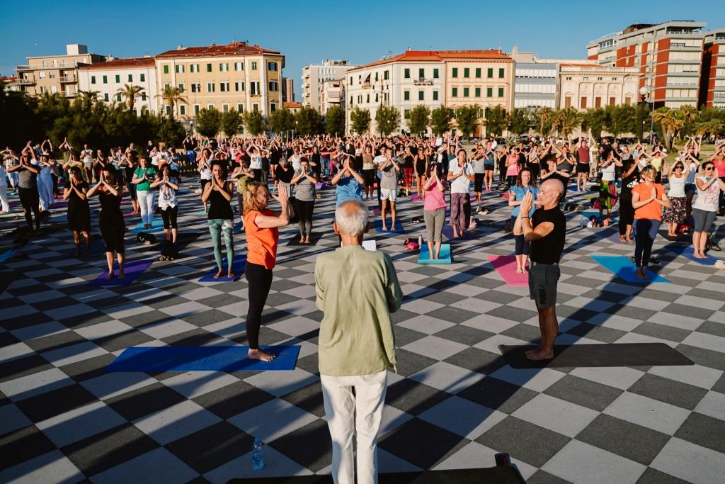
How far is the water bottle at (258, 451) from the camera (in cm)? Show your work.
Opposite edges: (257, 437), (257, 470)
Real size ≈ 25.0 cm
Apparent size = 470 − 437 = 33 px
Focal length ≈ 520 px
Depth = focal length × real size / apparent size = 520 × 25.0 / 33 = 393.9 cm
